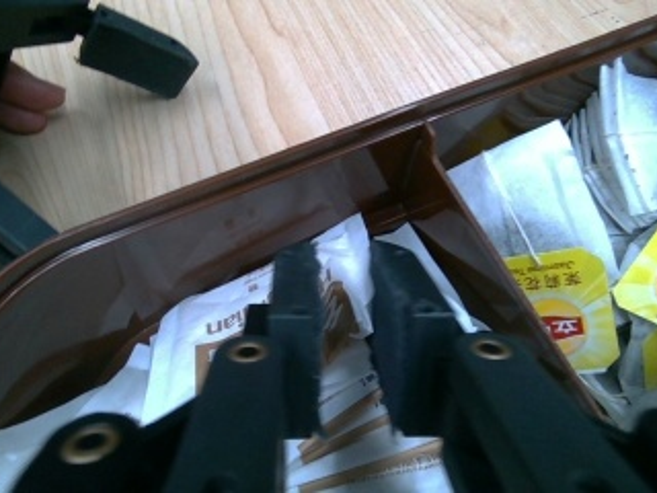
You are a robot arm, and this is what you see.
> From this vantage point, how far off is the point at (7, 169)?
17.9 centimetres
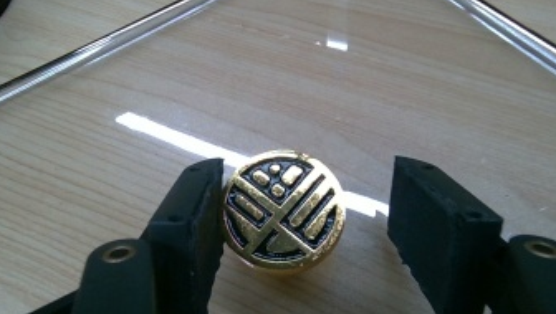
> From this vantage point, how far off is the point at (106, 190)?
13.4 centimetres
